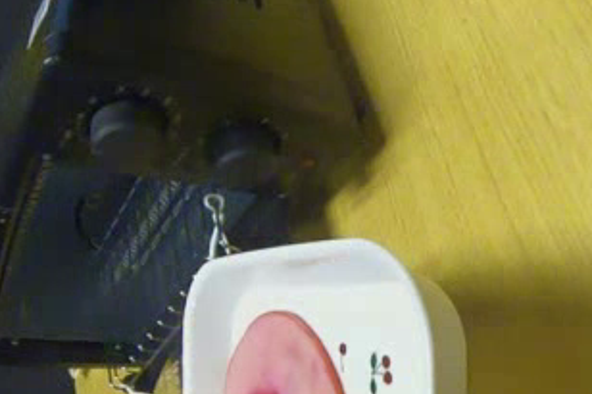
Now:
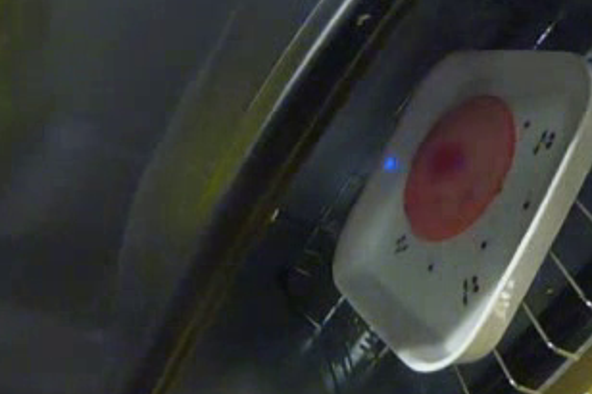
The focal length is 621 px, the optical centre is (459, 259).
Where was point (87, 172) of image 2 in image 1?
out of view
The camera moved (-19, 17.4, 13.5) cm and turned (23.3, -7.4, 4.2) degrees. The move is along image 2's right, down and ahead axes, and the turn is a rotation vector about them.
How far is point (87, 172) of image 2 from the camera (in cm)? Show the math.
Same point in image 1: out of view, so can't triangulate
Estimated depth ≈ 60.0 cm
